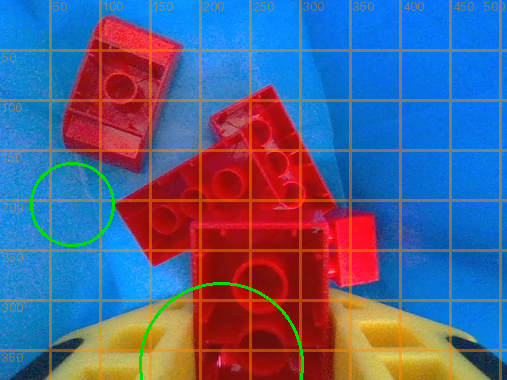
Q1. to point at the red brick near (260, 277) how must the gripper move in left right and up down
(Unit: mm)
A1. Left by 1 millimeter, up by 19 millimeters.

